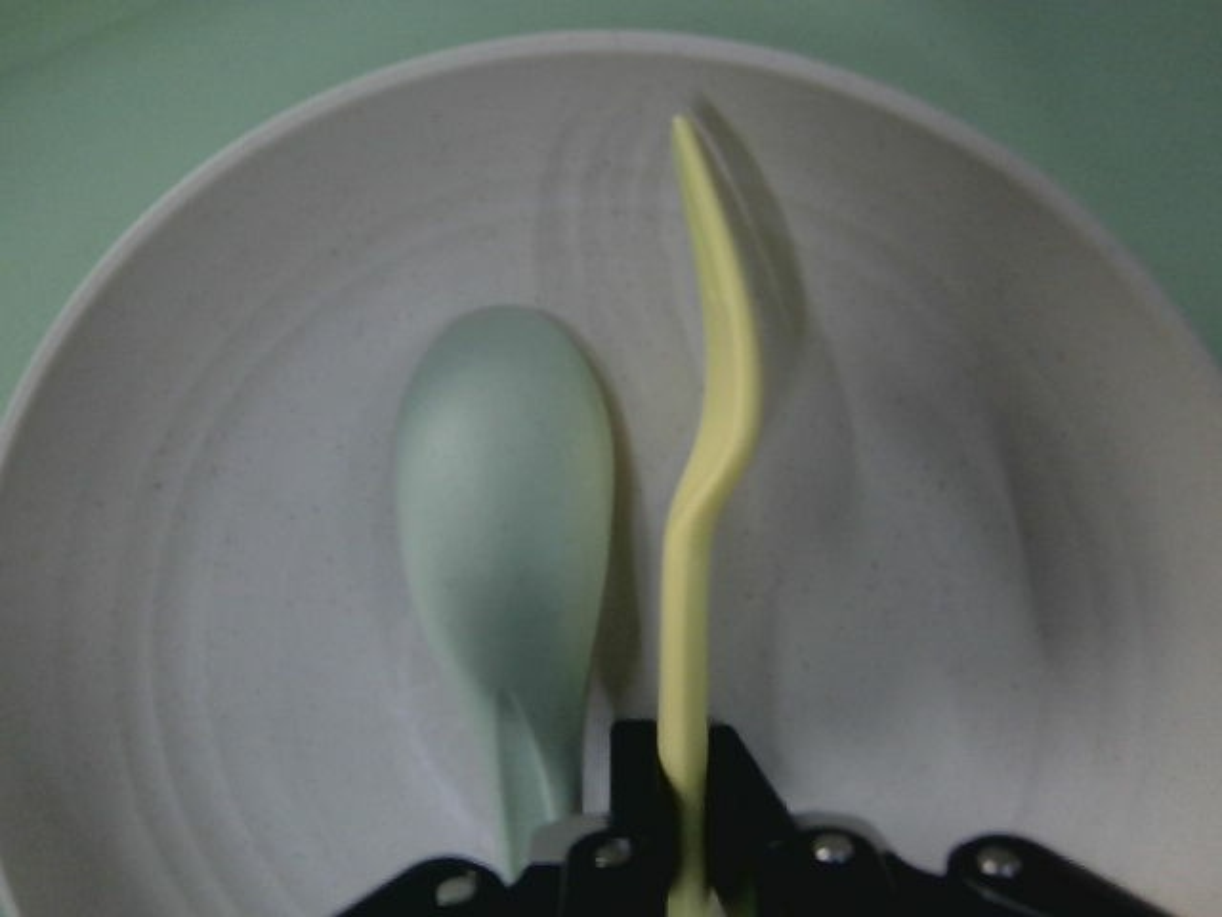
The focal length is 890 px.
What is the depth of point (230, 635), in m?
0.158
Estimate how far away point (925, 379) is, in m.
0.144
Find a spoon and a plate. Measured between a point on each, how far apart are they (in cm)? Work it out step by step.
Spoon: pixel (506, 497), depth: about 14.6 cm
Plate: pixel (993, 575), depth: about 14.7 cm
Offset across the image: about 8.2 cm
Depth offset = 14.7 - 14.6 = 0.1 cm
Distance = sqrt(offset across the image^2 + depth offset^2) = sqrt(8.2^2 + 0.1^2) = 8.2 cm
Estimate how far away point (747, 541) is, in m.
0.152
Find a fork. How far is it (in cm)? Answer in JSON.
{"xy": [705, 480], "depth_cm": 14.6}
